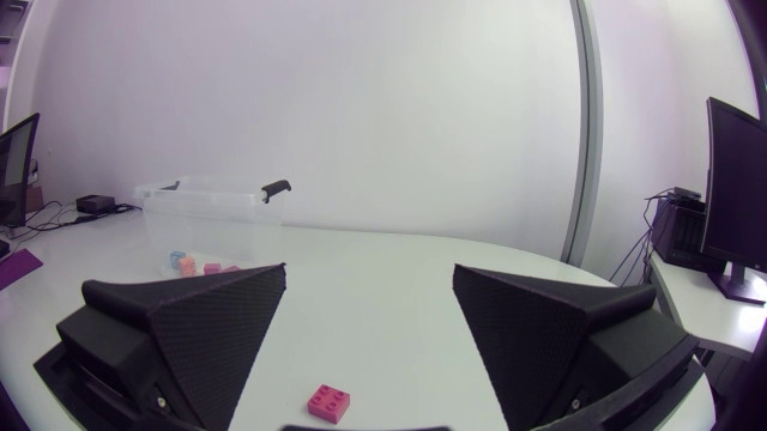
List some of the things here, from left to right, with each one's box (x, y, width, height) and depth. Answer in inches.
1. clear plastic bin: [134, 177, 156, 101]; 14.4 in
2. pink toy brick: [179, 256, 18, 21]; 15.7 in
3. pink toy brick: [307, 384, 43, 40]; 8.1 in

